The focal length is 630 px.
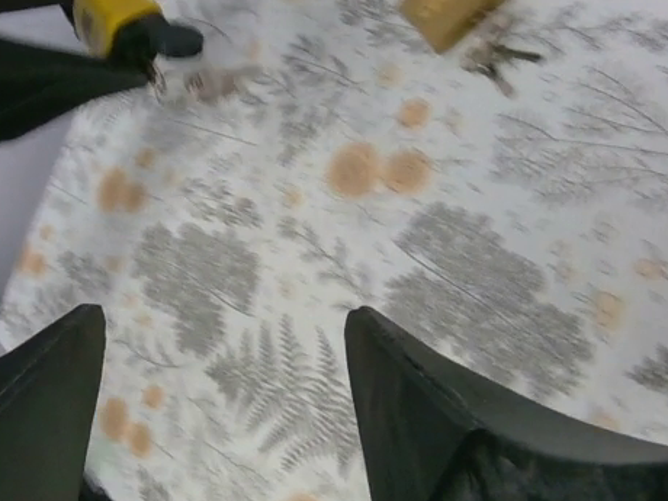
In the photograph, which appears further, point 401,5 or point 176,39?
point 401,5

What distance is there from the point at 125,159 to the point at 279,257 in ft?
0.751

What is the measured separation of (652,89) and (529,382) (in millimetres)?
162

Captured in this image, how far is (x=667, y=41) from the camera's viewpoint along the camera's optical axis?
34.6 centimetres

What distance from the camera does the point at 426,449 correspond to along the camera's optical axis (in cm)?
9.3

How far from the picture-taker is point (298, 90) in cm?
48.0

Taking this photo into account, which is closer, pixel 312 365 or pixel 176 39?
pixel 176 39

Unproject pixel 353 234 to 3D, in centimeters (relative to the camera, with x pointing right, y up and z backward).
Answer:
(1.1, 1.1, -42.9)

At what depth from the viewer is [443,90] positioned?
0.411m

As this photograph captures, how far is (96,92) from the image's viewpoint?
269mm

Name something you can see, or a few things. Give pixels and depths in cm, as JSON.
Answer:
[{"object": "yellow padlock", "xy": [108, 3], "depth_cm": 25.5}]

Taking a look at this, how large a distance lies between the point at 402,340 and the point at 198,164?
0.438 metres

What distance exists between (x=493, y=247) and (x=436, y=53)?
13.5 cm

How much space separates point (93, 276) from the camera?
585mm

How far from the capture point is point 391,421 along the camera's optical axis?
0.368 feet

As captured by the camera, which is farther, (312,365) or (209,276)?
(209,276)

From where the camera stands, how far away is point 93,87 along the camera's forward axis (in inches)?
10.42

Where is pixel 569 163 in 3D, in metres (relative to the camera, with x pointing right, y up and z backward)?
(0.124, 0.047, -0.361)
